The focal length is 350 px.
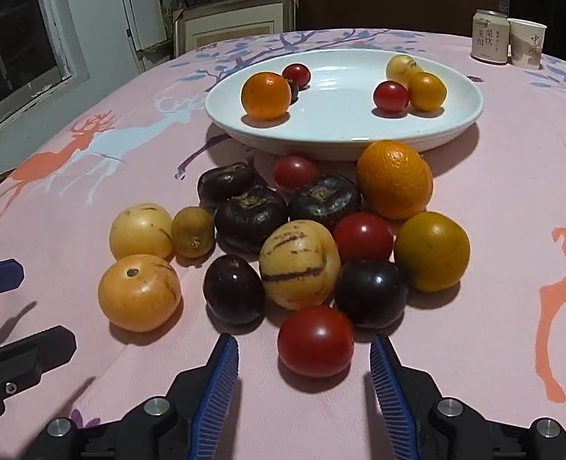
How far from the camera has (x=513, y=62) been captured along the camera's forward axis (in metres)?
0.448

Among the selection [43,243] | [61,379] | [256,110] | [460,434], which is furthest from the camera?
[256,110]

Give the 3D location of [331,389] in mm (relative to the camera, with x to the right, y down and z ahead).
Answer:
(19, 65, 129)

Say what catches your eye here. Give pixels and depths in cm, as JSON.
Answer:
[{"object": "pink tablecloth", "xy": [555, 187], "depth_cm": 19.9}, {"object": "big orange", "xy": [394, 178], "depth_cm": 17.6}, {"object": "red tomato", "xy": [316, 341], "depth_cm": 12.4}, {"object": "paper cup", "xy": [526, 42], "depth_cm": 40.0}, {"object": "can", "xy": [491, 36], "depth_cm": 41.8}, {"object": "white plate", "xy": [343, 125], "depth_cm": 28.7}]

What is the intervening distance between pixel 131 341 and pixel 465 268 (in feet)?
0.551

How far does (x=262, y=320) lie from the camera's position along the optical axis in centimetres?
16.0

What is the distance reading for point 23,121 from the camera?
3.375ft

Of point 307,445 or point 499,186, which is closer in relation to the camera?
point 307,445

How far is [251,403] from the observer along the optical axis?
0.129 metres

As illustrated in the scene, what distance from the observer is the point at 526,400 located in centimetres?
10.4

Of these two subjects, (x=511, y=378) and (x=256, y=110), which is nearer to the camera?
(x=511, y=378)

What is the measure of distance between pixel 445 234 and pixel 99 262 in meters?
0.210

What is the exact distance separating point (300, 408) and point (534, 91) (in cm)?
47.7

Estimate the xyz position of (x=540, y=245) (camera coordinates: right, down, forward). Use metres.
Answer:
(0.153, 0.006, 0.163)

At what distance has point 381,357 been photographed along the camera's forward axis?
0.329 ft

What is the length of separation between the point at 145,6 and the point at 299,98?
1561 millimetres

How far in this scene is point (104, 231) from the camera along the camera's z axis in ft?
0.770

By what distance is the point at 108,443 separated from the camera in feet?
0.216
